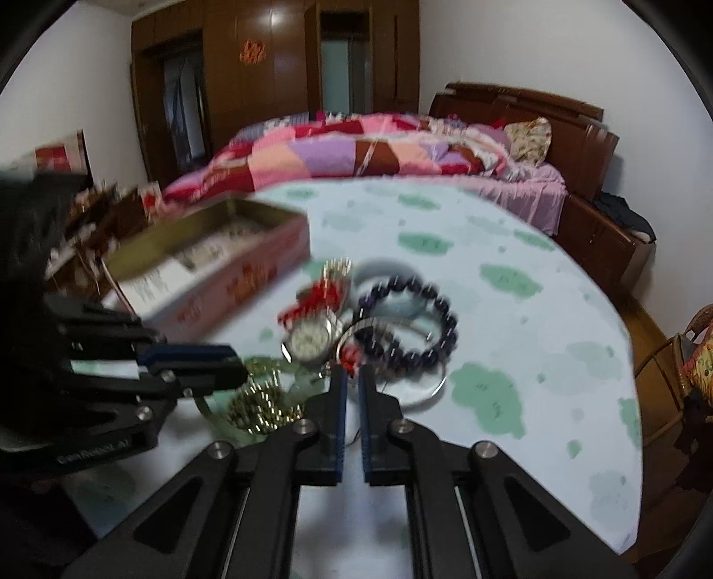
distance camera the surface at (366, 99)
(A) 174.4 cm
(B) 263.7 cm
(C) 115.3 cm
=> B
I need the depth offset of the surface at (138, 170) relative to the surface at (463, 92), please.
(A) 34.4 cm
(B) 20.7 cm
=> A
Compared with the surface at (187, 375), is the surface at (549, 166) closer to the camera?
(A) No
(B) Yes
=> A
